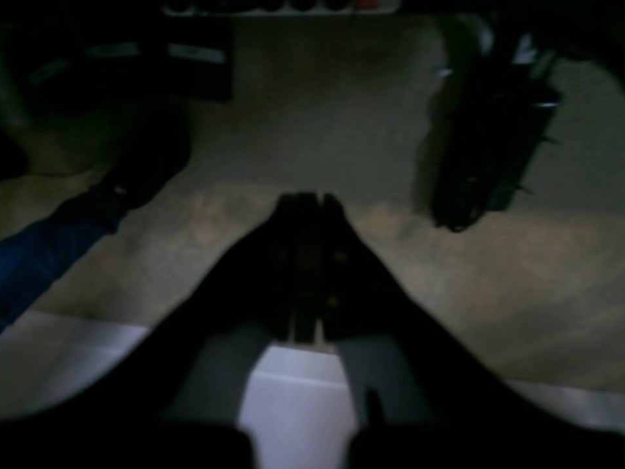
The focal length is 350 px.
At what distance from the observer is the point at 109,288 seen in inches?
42.54

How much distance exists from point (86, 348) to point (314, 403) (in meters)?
0.737

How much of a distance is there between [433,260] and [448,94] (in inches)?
15.11

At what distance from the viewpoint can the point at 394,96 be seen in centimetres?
61.5

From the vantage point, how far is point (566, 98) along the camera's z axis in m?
0.584

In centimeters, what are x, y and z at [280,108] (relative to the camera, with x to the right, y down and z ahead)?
(-6.1, -23.4, 65.8)

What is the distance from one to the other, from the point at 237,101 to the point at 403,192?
14.66 inches

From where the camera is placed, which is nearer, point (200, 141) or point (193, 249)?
point (200, 141)

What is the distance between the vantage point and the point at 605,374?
102.8 centimetres

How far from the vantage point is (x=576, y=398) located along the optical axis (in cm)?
111.0

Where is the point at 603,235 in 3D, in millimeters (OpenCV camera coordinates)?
(596, 2, 741)

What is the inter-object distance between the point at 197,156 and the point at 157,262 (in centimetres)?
38.6

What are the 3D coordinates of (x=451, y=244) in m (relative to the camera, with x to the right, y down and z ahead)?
(0.310, 0.023, 0.802)

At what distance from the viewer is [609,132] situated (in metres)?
0.612

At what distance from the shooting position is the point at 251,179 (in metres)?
0.766

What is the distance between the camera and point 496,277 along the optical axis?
2.781ft

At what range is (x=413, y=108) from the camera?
0.623 m

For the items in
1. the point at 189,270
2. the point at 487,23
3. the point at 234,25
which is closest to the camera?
the point at 487,23

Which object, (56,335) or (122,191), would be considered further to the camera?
(56,335)

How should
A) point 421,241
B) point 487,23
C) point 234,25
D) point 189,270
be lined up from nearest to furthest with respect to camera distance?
point 487,23 → point 234,25 → point 421,241 → point 189,270

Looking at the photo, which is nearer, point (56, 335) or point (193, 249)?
point (193, 249)

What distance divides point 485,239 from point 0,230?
1276 millimetres

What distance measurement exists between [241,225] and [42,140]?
0.478 m
